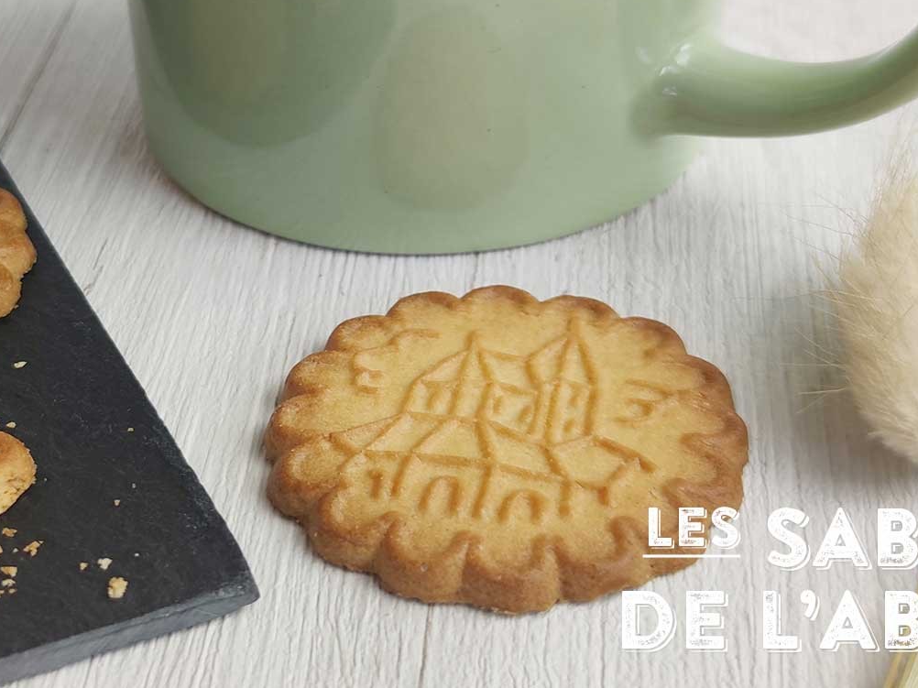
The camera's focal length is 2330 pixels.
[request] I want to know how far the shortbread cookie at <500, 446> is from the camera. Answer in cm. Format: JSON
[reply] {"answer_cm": 30.9}
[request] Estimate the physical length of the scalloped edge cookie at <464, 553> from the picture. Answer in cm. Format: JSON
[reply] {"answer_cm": 6.2}
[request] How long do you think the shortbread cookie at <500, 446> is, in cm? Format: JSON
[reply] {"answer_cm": 6.3}
